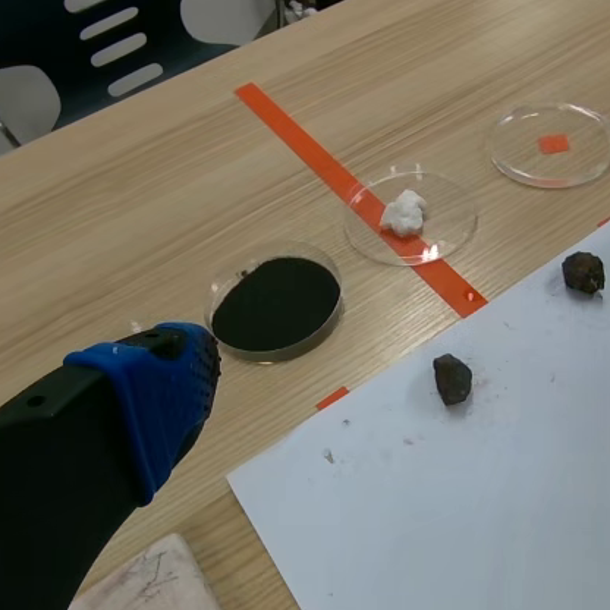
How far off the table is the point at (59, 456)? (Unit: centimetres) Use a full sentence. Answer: Measured up from the table, the point at (59, 456) is at 21.7 centimetres.
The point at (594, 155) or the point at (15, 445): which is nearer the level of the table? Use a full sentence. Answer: The one that's lower is the point at (594, 155).
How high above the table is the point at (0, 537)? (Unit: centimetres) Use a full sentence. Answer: Relative to the table, the height of the point at (0, 537) is 22.1 centimetres.
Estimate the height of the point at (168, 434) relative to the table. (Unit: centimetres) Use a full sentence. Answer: Measured up from the table, the point at (168, 434) is at 19.5 centimetres.
